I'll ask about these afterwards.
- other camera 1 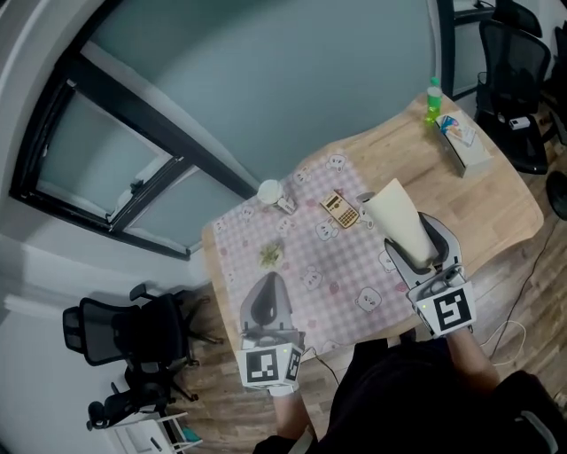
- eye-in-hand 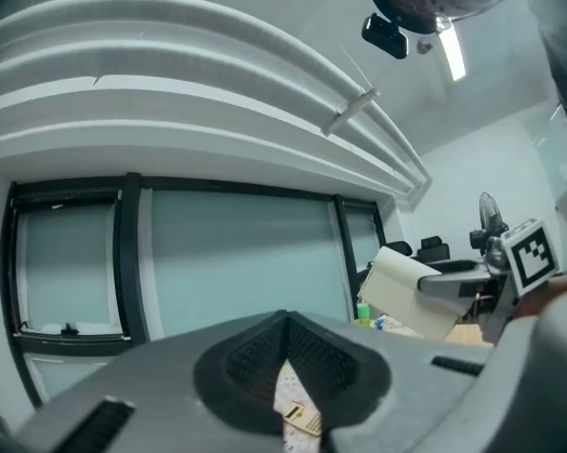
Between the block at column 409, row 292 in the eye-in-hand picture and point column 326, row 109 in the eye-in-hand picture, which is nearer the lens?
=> It's the block at column 409, row 292 in the eye-in-hand picture.
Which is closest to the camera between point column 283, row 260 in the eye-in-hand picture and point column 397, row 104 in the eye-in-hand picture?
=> Point column 283, row 260 in the eye-in-hand picture.
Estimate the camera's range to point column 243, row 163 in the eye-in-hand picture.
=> The camera is 86.3 cm from point column 243, row 163 in the eye-in-hand picture.
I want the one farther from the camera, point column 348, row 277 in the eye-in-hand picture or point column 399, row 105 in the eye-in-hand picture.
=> Point column 399, row 105 in the eye-in-hand picture is further away.
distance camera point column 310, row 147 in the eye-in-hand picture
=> 111.4 cm, roughly.
